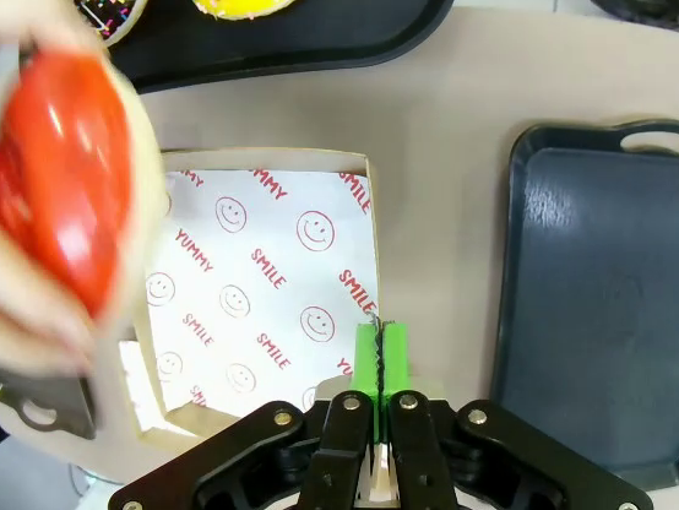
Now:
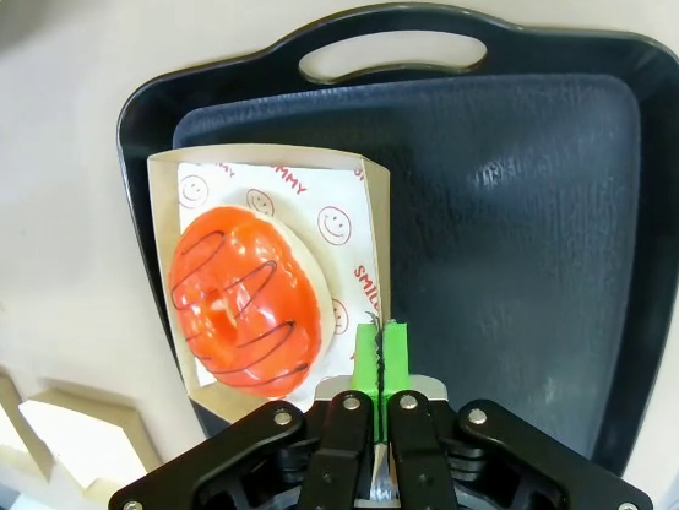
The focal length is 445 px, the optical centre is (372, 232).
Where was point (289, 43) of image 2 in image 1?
[629, 128]
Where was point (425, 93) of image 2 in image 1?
[666, 165]
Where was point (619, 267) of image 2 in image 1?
out of view
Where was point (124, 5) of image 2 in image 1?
[497, 63]
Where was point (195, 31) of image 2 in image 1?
[550, 99]
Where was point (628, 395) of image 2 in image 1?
out of view
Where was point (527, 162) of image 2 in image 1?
out of view
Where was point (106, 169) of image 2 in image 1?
[459, 174]
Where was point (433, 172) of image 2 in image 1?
[664, 207]
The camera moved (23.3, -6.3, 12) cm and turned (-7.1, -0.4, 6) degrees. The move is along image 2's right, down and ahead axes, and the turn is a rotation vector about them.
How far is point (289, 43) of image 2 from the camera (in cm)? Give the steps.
Same point in image 1: (629, 128)
Lens distortion: too large to triangulate
Estimated depth ≈ 17.5 cm
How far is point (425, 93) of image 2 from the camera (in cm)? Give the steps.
Same point in image 1: (666, 165)
Lens distortion: too large to triangulate
Estimated depth ≈ 20.4 cm
